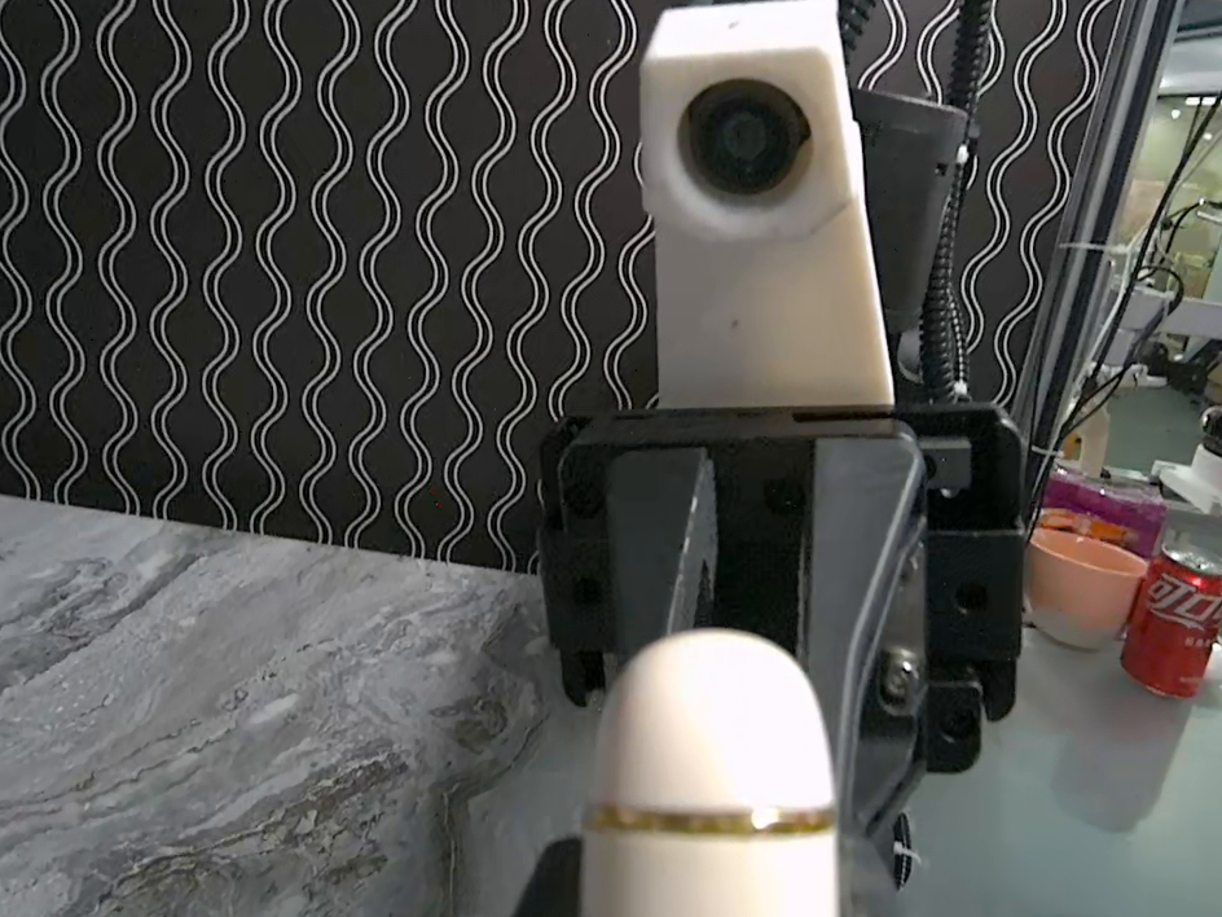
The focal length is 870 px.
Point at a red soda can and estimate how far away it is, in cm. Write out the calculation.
Position in the image: (1177, 613)
Edges: (1151, 689), (1198, 549)
Size in the image = √((1198 - 1151)² + (689 - 549)²) = 148 px
True size ≈ 12.2 cm
Depth = focal length × true size / size in the image = 870 × 12.2 / 148 = 71.7 cm
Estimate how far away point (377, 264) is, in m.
0.71
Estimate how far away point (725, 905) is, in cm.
6.7
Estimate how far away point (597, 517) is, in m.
0.19
